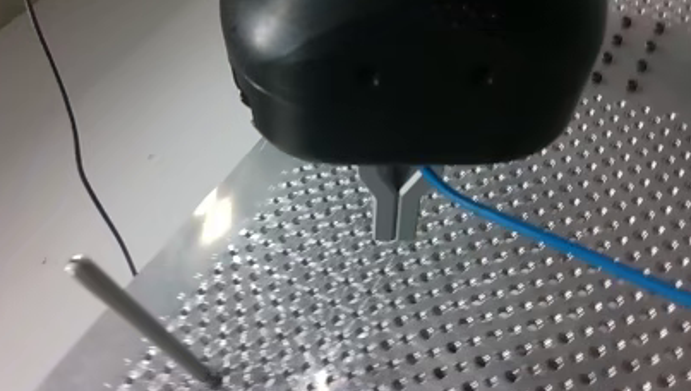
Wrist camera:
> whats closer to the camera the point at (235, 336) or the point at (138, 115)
The point at (235, 336)
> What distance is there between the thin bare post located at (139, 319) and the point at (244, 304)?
11.8 centimetres
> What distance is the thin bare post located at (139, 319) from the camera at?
28.2 centimetres
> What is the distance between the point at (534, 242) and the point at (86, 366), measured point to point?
34.3 centimetres
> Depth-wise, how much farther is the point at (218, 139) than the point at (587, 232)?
111.2 centimetres
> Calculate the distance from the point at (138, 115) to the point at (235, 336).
143.2 centimetres
